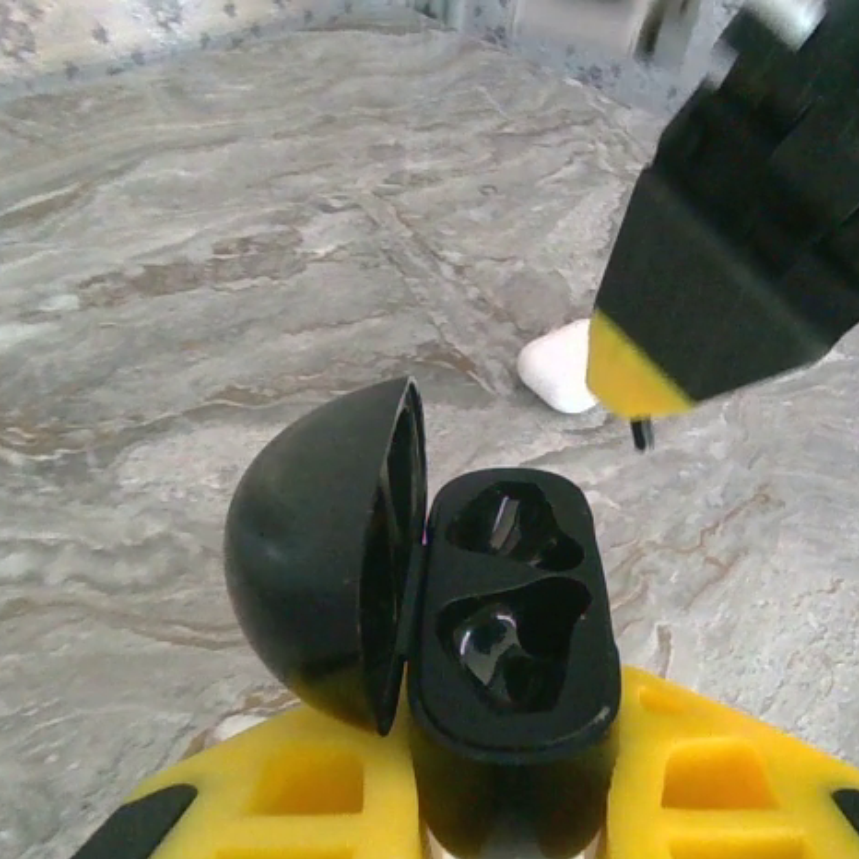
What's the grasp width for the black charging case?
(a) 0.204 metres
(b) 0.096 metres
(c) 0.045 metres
c
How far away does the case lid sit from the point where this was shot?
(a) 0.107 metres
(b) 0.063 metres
b
